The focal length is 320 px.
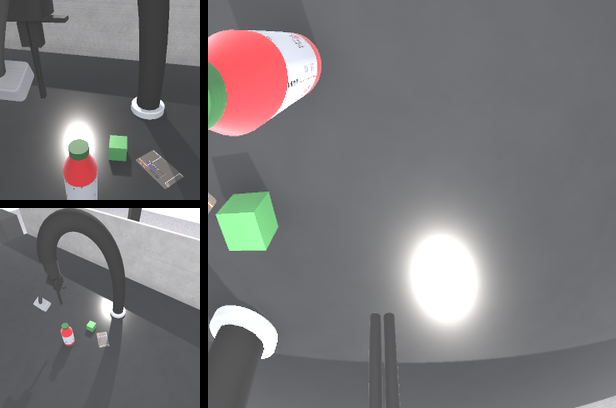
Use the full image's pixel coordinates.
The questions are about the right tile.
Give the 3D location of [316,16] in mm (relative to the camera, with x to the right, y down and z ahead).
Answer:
(-68, -138, 199)

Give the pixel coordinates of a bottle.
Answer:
(233, 83)

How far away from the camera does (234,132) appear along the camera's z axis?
0.133 meters

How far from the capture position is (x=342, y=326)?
1.156 ft

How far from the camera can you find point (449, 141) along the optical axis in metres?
0.254

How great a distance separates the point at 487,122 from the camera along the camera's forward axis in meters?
0.248

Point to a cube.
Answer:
(248, 222)

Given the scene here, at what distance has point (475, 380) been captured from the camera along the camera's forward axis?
435 millimetres

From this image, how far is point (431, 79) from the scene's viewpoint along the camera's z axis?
0.752 ft

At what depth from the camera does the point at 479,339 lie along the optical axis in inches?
15.02

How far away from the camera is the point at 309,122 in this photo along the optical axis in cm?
23.8

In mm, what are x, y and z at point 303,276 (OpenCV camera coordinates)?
(-112, 76, 312)
